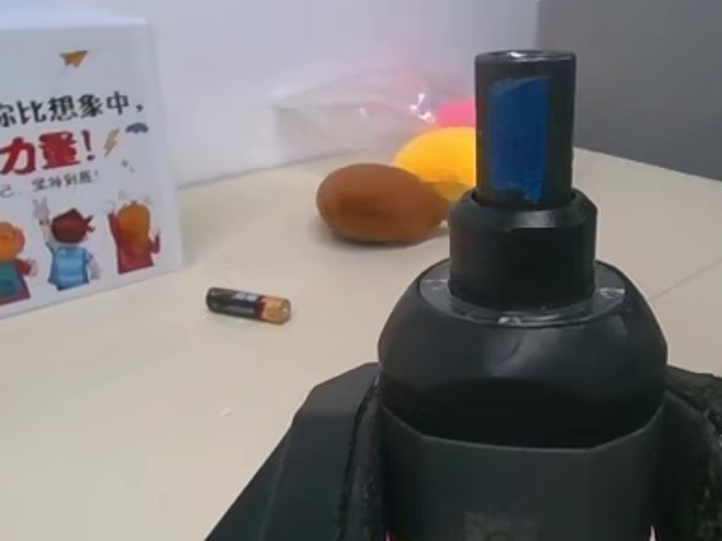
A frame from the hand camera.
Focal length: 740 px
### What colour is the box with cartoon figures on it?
White, with colourful print

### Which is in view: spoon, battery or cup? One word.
Battery

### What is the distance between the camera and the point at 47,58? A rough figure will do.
16 inches.

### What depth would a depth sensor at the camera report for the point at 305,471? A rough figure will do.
3 inches.

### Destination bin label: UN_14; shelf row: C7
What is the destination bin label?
The destination bin label is UN_14.

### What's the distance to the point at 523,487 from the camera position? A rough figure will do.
3 inches.

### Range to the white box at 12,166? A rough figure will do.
16 inches.

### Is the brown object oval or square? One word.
Oval

